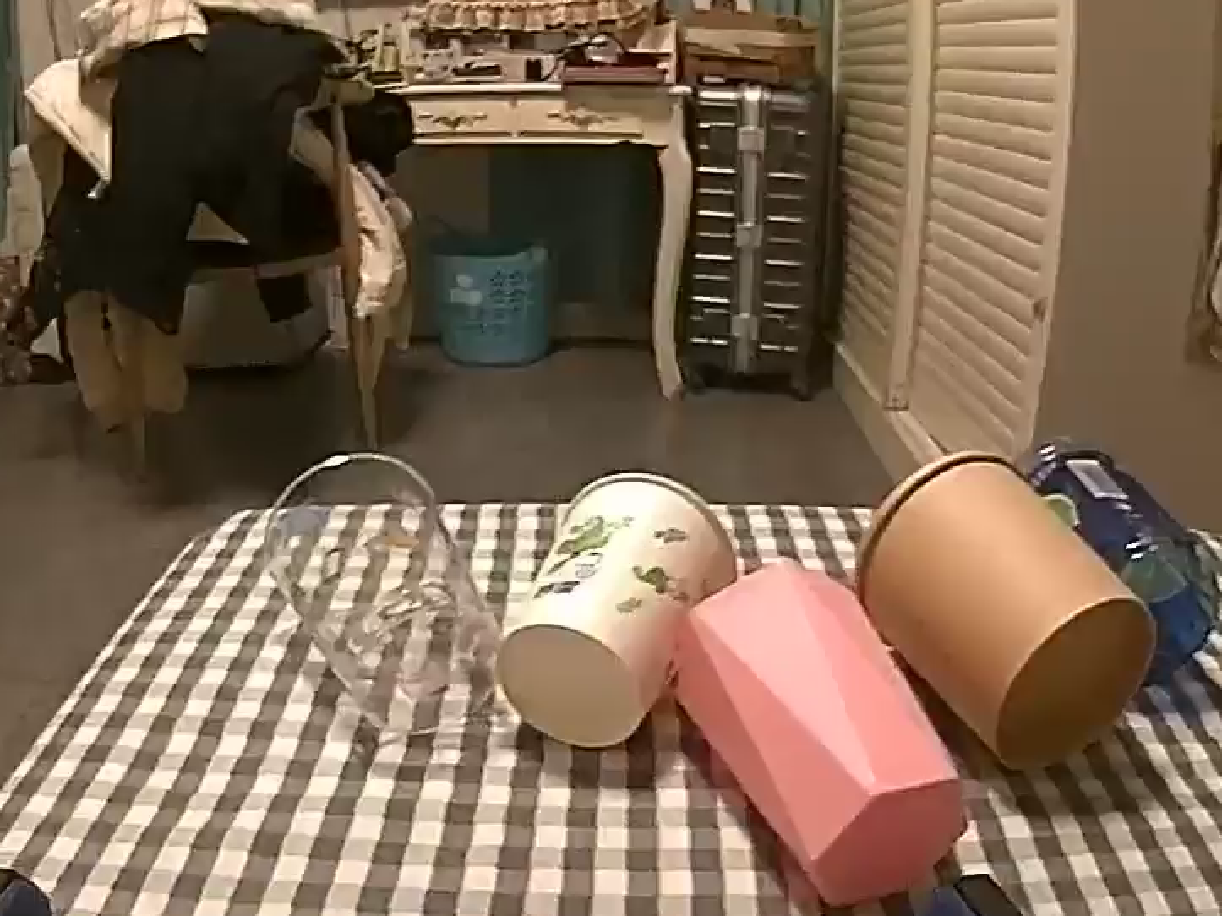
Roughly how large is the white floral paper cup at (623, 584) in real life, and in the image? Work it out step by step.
Real size ~ 10.0 cm
Endpoints: (534, 727), (685, 487)
Apparent size = sqrt((685 - 534)**2 + (727 - 487)**2) = 284 px
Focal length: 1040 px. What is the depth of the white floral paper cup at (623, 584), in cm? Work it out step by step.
Distance = focal length * real size / apparent size = 1040 * 10.0 / 284 = 36.6 cm
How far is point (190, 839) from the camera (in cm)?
30.7
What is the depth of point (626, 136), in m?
2.056
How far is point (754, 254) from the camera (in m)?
2.141
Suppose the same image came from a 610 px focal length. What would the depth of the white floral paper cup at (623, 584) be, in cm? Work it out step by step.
Distance = focal length * real size / apparent size = 610 * 10.0 / 284 = 21.5 cm
